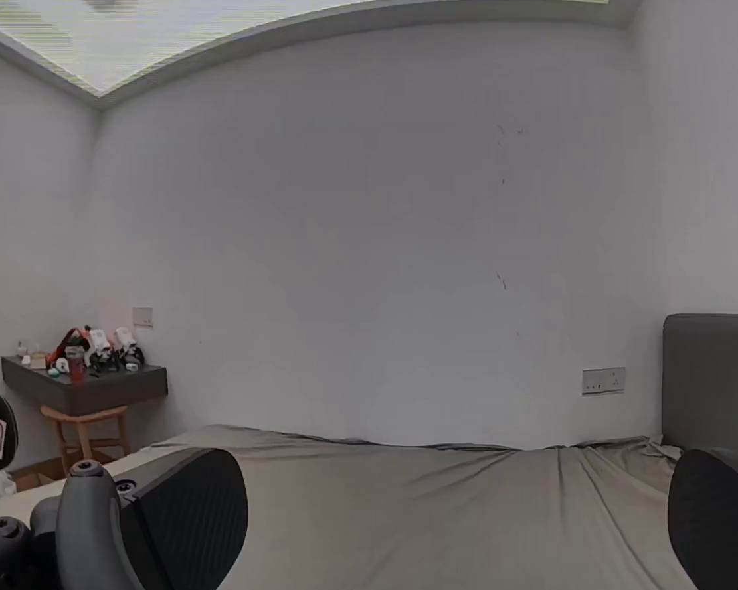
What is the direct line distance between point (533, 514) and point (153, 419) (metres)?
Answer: 1.88 m
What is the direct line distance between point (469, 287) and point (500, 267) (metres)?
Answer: 0.14 m
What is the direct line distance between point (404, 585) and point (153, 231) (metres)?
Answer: 1.93 m
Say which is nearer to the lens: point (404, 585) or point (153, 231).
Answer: point (404, 585)
